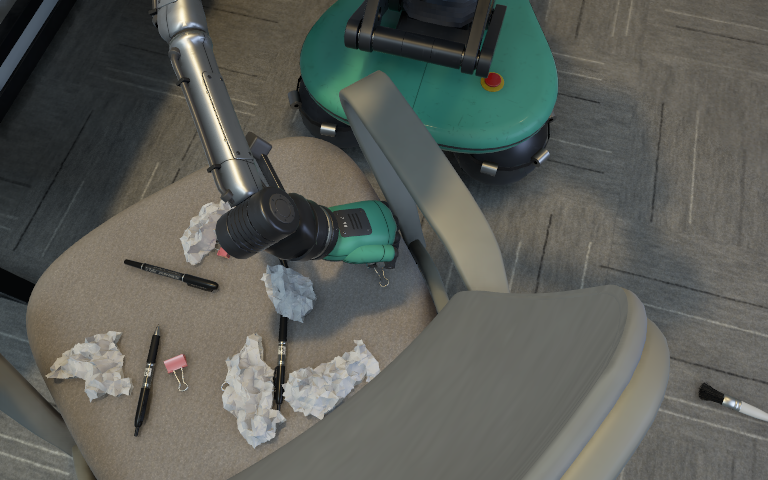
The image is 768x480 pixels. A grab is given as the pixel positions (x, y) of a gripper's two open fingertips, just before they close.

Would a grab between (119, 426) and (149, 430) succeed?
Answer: No

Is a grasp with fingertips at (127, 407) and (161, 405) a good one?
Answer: Yes

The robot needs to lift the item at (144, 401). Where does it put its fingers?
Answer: [[134, 392], [158, 391]]

